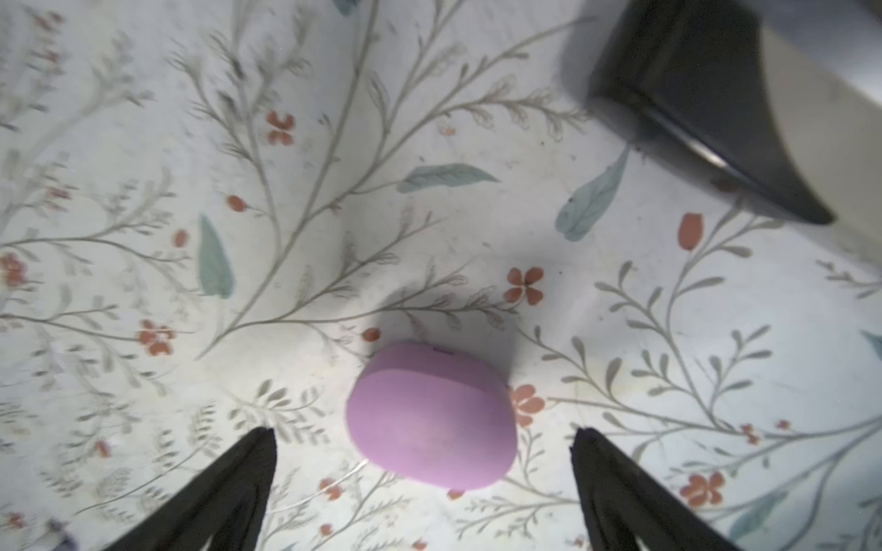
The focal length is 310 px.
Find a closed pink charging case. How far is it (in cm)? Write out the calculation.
Location: (432, 414)
Edge pixels: (352, 389), (518, 440)
Apparent size = √((518 − 352)² + (440 − 389)²) = 174 px
Actual size ≈ 5.7 cm
Depth = focal length × actual size / apparent size = 310 × 5.7 / 174 = 10.2 cm
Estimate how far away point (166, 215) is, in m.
0.127
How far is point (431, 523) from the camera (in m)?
0.145
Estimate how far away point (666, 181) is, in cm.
9.8
